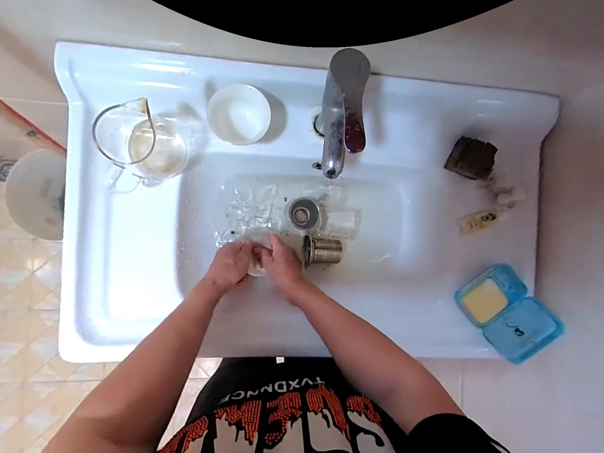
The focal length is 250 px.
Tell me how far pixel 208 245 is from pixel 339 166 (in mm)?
301

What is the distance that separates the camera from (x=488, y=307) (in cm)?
46.5

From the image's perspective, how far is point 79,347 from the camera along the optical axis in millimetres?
391

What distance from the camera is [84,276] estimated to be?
0.398 metres

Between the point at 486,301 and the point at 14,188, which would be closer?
the point at 486,301

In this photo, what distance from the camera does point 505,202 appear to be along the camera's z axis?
465 mm

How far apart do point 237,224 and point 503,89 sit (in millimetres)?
538

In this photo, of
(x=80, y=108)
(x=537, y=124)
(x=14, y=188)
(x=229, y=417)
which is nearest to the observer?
(x=229, y=417)

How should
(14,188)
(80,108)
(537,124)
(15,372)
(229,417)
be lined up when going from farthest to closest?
(15,372)
(14,188)
(537,124)
(80,108)
(229,417)

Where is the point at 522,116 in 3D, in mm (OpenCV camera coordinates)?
(371, -185, 429)

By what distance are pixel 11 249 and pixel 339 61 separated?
1558mm

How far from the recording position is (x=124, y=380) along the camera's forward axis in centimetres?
27.3

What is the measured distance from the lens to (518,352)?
45.6 centimetres

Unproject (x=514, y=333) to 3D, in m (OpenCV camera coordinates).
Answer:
(0.385, 0.194, 0.462)

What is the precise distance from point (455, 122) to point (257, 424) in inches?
21.66

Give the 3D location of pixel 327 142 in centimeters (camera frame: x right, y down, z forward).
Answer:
(3.5, -11.4, 34.7)

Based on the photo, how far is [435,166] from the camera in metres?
0.492

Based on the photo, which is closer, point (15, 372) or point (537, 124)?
point (537, 124)

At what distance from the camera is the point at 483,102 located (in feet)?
1.485

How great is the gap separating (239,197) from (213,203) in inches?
2.10

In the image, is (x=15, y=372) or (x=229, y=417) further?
(x=15, y=372)

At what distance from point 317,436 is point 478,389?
55.1 centimetres

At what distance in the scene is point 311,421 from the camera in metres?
0.221
